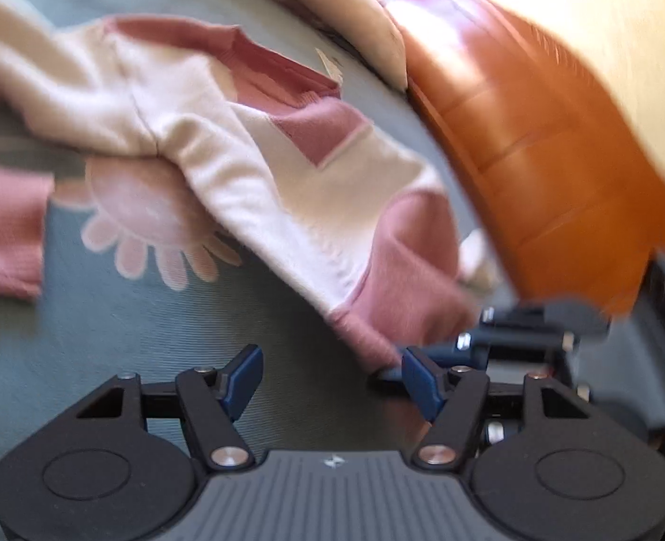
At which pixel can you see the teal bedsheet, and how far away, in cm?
(100,328), 13 centimetres
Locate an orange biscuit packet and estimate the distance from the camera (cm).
not in this picture
